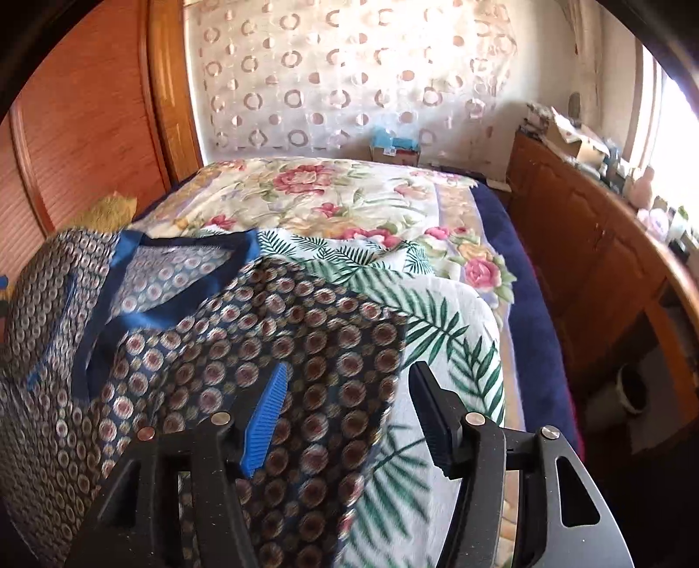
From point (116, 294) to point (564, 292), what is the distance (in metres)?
1.56

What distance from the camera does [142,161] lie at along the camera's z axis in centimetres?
83.8

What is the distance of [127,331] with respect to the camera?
6.88 inches

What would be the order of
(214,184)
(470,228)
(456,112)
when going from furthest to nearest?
(456,112) → (214,184) → (470,228)

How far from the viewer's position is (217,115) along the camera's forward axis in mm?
1584

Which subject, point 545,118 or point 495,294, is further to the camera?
point 545,118

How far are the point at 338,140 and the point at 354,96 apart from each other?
1.138ft

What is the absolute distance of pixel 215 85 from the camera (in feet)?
4.57

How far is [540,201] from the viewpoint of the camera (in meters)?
1.24

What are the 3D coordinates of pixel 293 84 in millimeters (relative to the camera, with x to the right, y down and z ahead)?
(-377, -1460, 1408)

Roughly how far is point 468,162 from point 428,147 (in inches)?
12.10

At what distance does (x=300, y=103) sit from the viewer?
59.46 inches

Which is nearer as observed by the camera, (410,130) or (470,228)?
(470,228)

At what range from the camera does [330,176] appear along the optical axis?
1.07m

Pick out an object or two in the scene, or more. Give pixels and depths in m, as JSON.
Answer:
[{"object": "palm-leaf quilt", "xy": [450, 315], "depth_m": 0.224}, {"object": "floral blanket", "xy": [328, 187], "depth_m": 0.994}]

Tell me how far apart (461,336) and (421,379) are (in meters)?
0.13

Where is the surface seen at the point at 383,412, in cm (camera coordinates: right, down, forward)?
(2.0, 6.5, 14.9)

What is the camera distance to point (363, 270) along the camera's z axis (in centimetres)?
26.4
